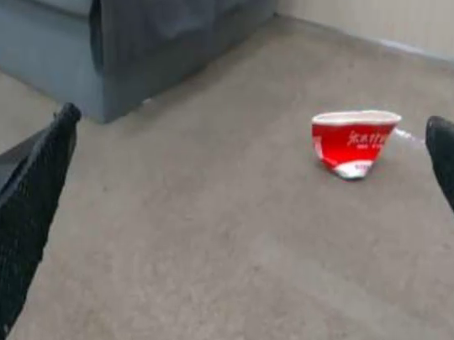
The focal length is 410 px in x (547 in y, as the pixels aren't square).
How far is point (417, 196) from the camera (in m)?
0.699
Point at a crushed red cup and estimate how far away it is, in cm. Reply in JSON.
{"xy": [353, 141], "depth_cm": 72.0}
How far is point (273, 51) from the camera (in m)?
1.168
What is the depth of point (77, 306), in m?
0.517
